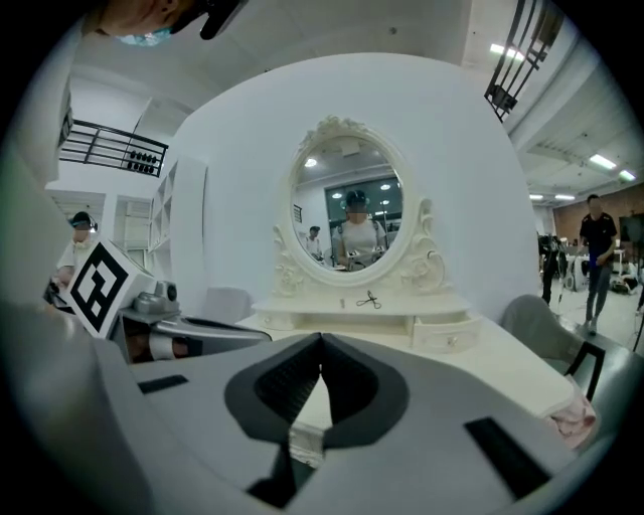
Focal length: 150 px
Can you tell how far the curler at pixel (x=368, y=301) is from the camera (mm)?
468 mm
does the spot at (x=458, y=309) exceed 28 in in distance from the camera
no
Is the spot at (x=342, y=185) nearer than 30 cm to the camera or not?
no
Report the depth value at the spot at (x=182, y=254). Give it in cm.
81.5 cm
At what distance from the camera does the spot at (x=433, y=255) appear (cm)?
43.1 cm
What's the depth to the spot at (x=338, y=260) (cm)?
58.6 cm
